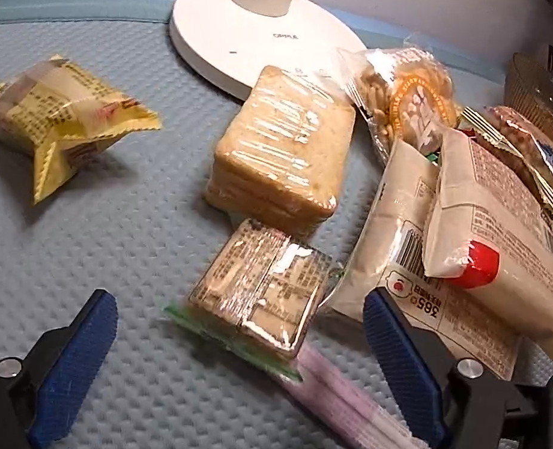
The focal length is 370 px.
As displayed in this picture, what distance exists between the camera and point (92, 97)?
0.123 meters

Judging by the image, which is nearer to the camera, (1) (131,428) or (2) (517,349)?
(1) (131,428)

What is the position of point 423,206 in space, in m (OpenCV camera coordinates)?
(0.071, -0.008, 0.169)

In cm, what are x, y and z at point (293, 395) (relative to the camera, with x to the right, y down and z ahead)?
(0.8, 6.8, 13.7)

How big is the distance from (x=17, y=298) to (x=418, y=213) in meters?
0.176

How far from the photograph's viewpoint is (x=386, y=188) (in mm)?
170

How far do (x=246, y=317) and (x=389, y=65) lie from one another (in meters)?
0.168

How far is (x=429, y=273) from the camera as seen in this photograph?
0.138 metres

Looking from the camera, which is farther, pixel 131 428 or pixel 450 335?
pixel 450 335

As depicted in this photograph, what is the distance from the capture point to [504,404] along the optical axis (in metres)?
0.063

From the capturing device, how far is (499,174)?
168 millimetres

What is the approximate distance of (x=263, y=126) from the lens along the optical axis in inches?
6.13

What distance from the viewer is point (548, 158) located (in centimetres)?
18.4

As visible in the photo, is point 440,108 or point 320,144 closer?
point 320,144

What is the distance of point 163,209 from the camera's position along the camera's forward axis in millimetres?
158

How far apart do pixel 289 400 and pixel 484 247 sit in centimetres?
10.0

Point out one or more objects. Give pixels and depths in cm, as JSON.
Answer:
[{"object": "crumpled yellow snack wrapper", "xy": [59, 122], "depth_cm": 11.6}, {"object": "round-cookie pack", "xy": [410, 95], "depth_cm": 20.2}, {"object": "green-edged cracker pack", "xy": [260, 293], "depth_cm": 13.2}]

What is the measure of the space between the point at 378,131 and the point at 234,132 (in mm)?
97
